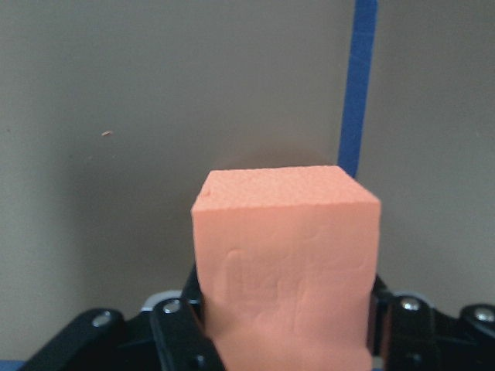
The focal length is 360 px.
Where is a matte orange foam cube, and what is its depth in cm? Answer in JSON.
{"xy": [286, 236], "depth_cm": 11.1}
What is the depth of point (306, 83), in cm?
15.9
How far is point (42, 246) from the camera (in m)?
0.177
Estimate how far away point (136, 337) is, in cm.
10.3
